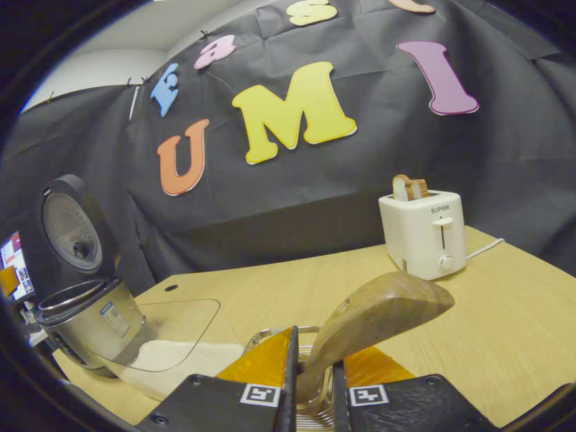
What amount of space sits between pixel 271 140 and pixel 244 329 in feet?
1.852

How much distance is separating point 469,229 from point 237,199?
2.366 feet

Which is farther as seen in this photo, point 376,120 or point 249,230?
point 249,230

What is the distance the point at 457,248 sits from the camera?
328mm

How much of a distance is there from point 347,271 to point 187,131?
84.4cm

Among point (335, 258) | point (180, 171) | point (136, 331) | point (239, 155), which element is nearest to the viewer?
point (136, 331)

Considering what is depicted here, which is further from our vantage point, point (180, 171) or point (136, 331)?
point (180, 171)

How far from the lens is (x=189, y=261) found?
35.01 inches

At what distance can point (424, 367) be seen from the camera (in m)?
0.160

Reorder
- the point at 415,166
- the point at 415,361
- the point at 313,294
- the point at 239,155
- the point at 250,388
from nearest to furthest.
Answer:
the point at 250,388 < the point at 415,361 < the point at 313,294 < the point at 415,166 < the point at 239,155

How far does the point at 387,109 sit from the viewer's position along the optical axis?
18.66 inches

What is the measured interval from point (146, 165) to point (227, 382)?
116.8 centimetres

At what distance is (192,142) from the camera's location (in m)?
0.799

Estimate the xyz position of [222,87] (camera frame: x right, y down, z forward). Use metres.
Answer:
(-0.263, -0.567, 0.716)

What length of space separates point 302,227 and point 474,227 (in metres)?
0.514

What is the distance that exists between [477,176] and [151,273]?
4.756ft

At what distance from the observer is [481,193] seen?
0.444 m

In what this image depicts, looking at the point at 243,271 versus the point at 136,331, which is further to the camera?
the point at 243,271

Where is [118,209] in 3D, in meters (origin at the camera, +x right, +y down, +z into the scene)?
(-0.907, -0.079, 0.959)

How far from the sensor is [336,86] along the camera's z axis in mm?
520

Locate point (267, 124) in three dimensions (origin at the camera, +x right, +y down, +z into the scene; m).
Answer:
(-0.066, -0.317, 0.637)

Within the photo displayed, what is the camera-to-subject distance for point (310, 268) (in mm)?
580

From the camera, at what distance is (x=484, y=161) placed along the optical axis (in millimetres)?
412
